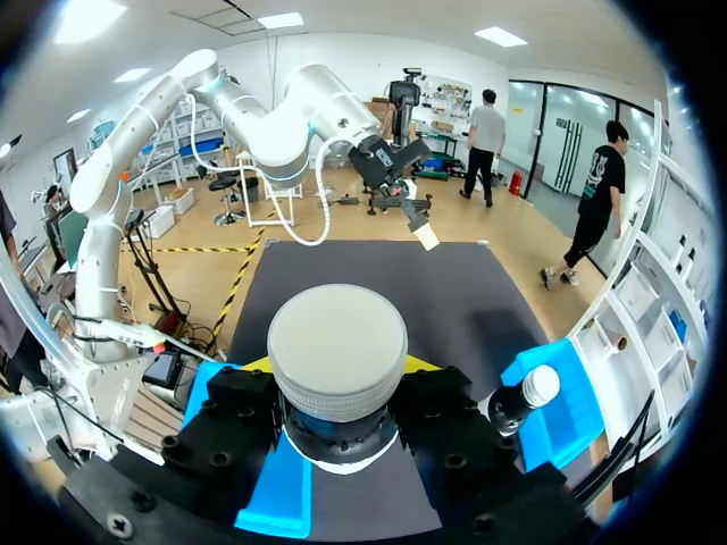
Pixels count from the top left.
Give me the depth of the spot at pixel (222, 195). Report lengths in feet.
9.1 feet

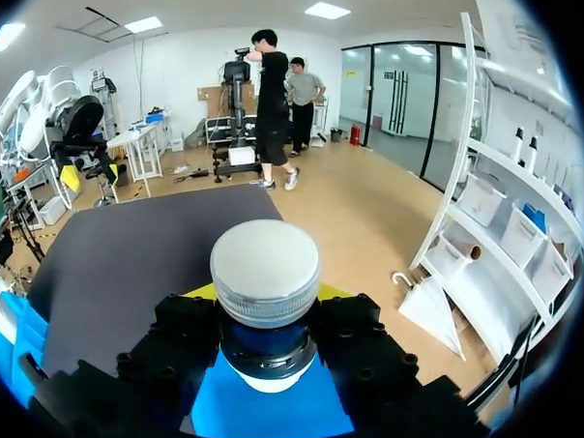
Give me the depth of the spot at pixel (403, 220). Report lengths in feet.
6.0 feet

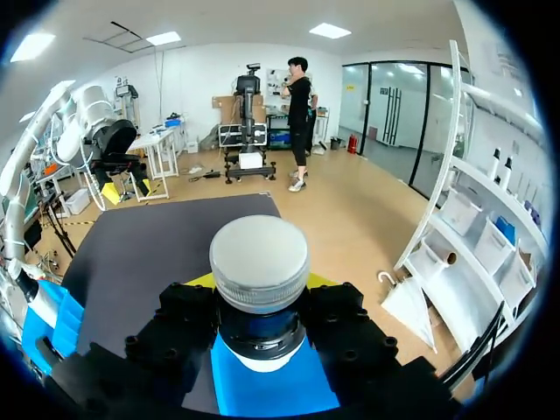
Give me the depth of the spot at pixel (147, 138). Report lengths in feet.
6.0 feet

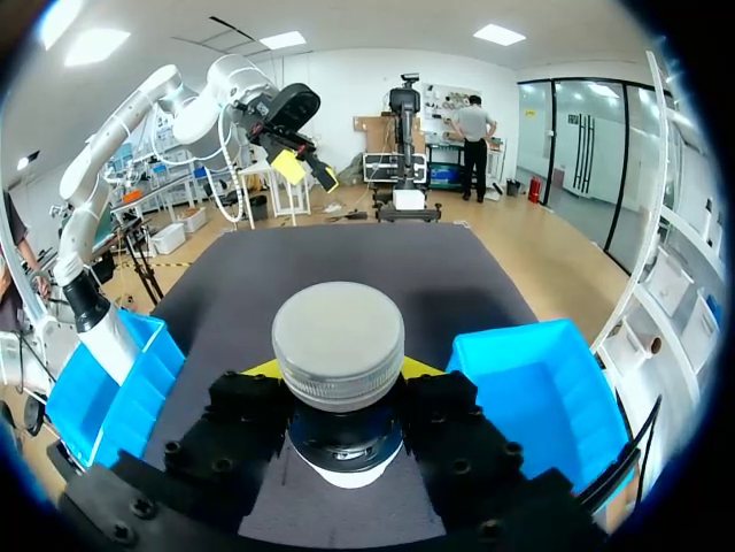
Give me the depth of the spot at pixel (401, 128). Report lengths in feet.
6.6 feet

